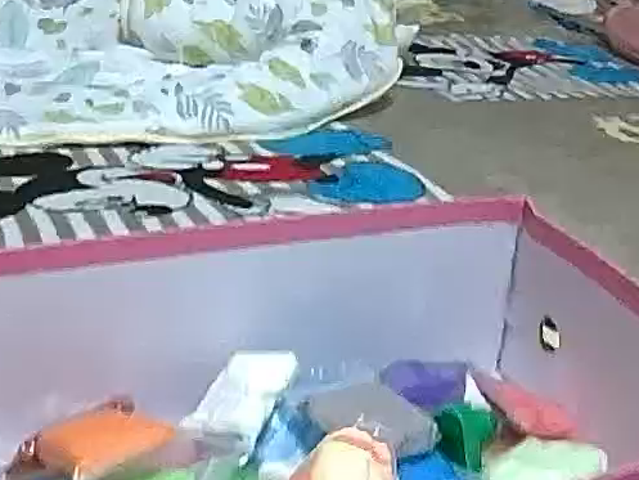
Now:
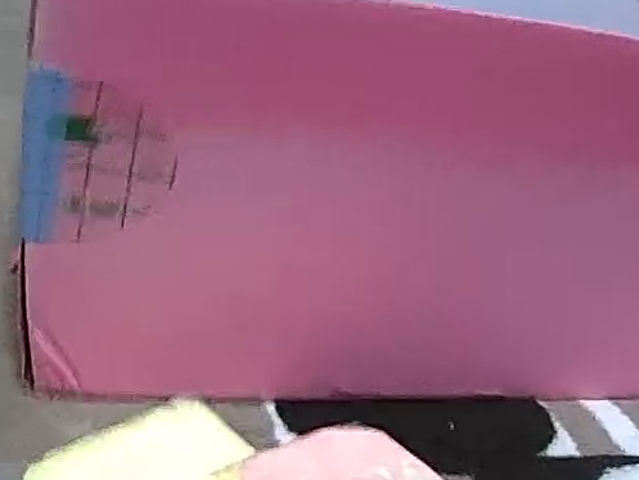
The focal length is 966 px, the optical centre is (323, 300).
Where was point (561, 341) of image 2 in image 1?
out of view
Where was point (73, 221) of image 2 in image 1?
out of view
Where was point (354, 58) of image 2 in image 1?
out of view
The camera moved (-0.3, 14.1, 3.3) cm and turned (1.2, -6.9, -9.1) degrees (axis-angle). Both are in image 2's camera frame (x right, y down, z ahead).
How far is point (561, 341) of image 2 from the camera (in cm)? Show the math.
In image 1: out of view, so can't triangulate
Depth ≈ 27.0 cm
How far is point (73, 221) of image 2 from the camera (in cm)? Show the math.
In image 1: out of view, so can't triangulate
Depth ≈ 22.2 cm
